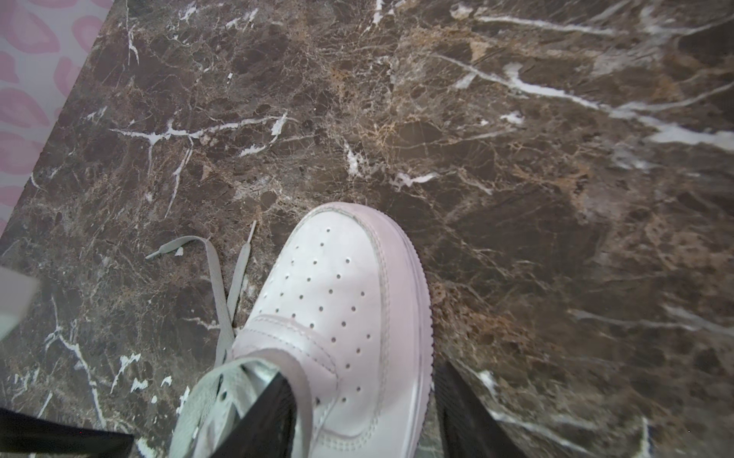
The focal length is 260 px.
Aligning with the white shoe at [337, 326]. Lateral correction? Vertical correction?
It needs 11 mm to the left and 4 mm up.
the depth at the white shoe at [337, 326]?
108 mm.
